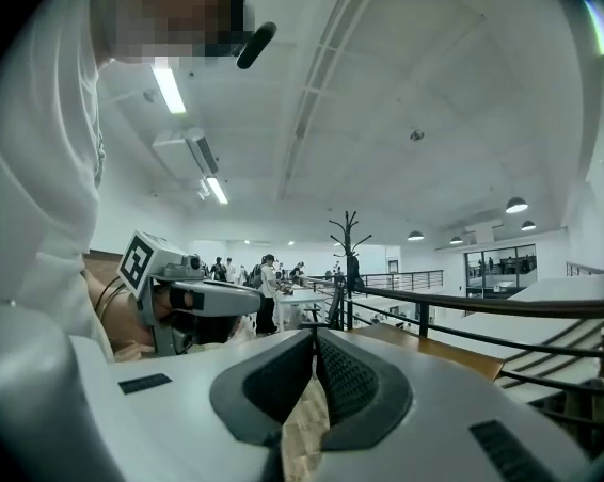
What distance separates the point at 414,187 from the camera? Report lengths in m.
The distance between the camera and the point at 414,187 comes out to 4.00 m.
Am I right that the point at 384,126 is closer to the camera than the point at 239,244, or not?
yes
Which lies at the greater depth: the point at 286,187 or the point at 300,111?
Between the point at 286,187 and the point at 300,111, the object deeper in the scene is the point at 286,187.
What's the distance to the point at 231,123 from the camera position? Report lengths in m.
The camera sees the point at 231,123 at a depth of 2.26 m.
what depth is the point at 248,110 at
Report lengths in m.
In this image, the depth of the point at 248,110 is roughly 2.07 m.
